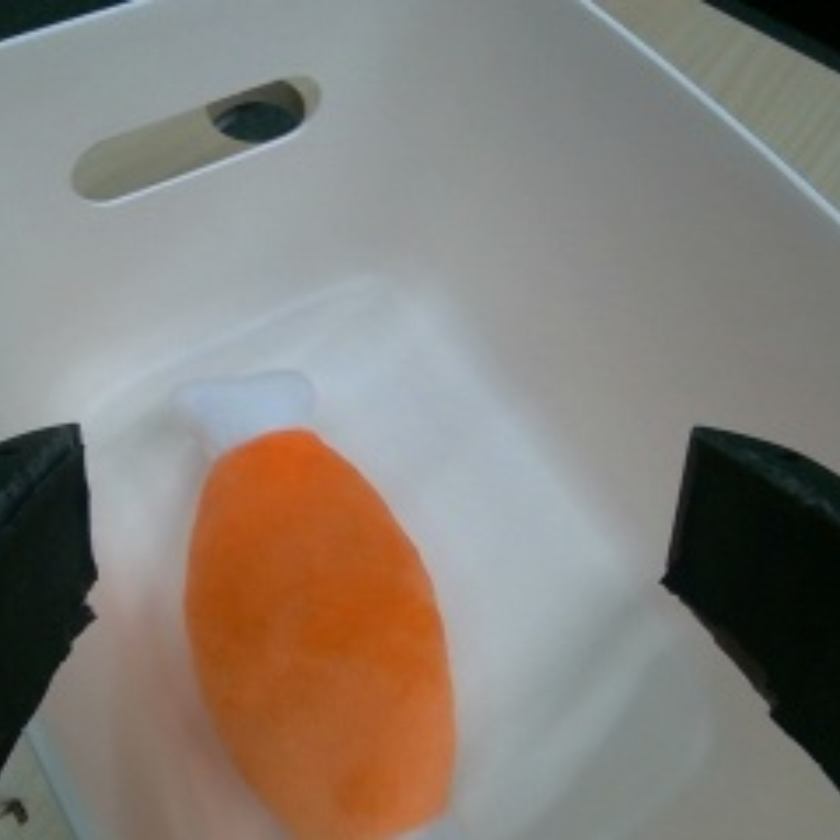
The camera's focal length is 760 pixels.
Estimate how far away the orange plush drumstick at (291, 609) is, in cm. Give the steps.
Real size ≈ 7.4 cm
Opposite edges: (187, 624), (433, 589)
Size in the image = √((433 − 187)² + (624 − 589)²) = 248 px
Depth = focal length × real size ÷ size in the image = 760 × 7.4 ÷ 248 = 22.7 cm
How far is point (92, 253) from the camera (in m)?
0.25
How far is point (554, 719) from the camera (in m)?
0.26
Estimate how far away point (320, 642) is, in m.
0.21
